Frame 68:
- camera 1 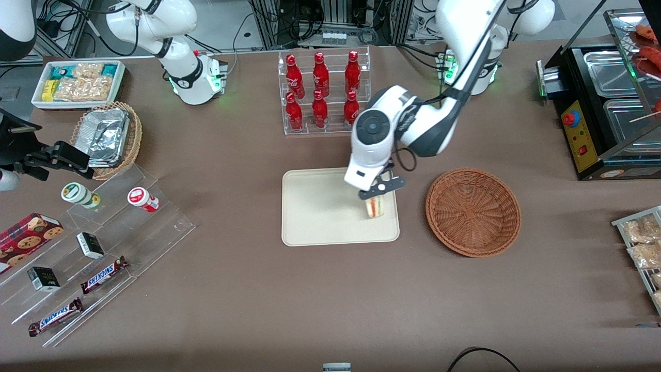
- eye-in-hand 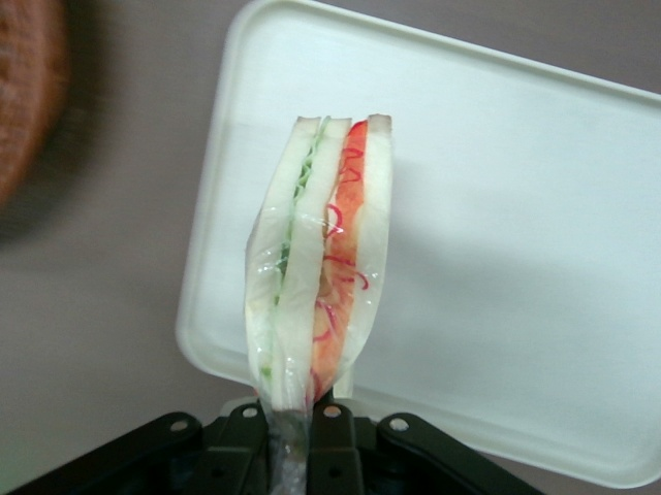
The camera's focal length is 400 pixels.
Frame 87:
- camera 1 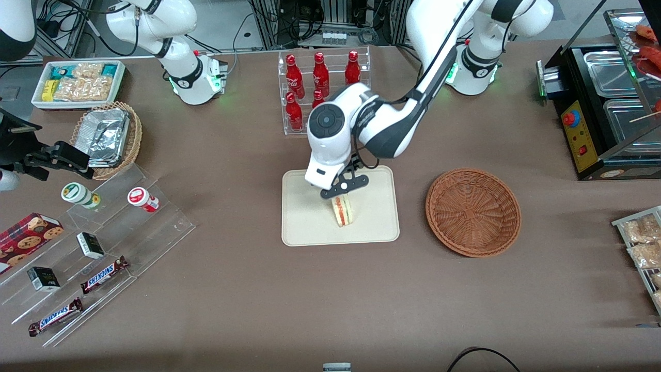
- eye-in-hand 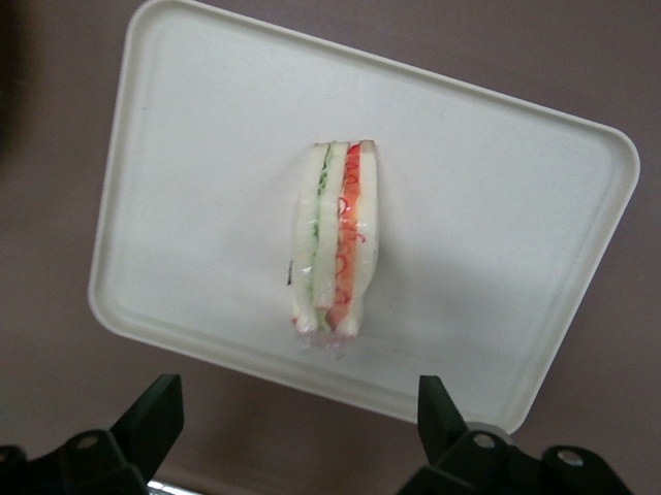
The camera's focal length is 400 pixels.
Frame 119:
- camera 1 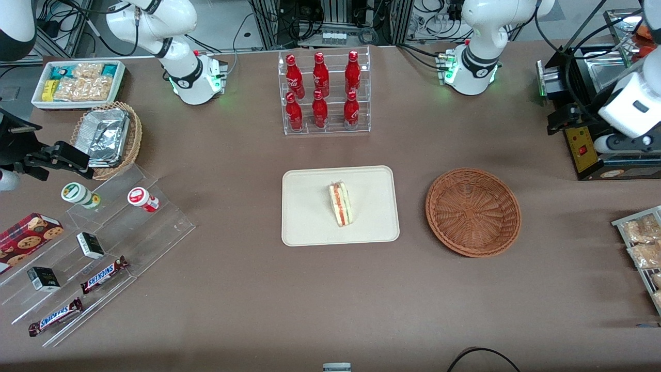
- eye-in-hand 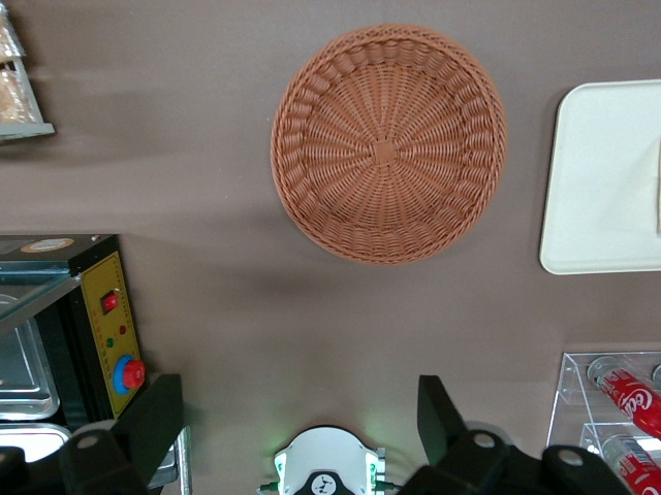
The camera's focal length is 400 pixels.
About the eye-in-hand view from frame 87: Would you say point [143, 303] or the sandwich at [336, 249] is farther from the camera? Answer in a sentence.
That would be point [143, 303].

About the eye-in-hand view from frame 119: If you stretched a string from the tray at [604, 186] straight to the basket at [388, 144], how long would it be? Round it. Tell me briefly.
Roughly 0.31 metres in a straight line.

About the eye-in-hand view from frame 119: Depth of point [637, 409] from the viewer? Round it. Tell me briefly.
0.55 metres.

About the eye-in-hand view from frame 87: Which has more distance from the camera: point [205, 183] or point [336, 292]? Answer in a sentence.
Point [205, 183], it's more distant.

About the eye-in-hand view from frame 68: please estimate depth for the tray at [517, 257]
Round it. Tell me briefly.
0.27 metres or so.

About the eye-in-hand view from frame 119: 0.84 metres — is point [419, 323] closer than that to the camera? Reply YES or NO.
YES

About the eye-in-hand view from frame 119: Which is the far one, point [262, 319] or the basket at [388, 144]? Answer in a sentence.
Point [262, 319] is further.

